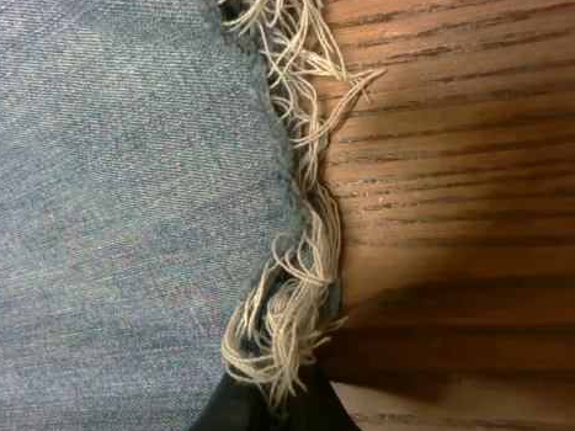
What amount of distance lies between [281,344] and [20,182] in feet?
0.327

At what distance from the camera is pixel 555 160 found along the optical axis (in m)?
0.076

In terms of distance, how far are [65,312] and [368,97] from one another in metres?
0.112

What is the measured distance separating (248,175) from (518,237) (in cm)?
5.9

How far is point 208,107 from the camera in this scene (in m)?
0.097

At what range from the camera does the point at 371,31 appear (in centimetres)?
8.2

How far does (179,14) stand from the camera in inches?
3.68

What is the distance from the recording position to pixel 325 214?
9.1 cm

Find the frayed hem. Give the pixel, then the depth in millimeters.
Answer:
(298, 276), 93 millimeters

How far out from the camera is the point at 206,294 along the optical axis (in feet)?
0.347

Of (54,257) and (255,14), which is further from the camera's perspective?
(54,257)

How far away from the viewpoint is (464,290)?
0.085 m

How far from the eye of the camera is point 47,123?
115 mm

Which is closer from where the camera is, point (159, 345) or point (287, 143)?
point (287, 143)

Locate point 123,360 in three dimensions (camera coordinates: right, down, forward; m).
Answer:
(-0.050, 0.044, 0.120)

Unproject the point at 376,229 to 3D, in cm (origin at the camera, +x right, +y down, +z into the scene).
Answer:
(1.9, 0.3, 8.8)

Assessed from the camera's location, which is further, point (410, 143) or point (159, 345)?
point (159, 345)

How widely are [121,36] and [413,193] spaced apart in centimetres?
8.3
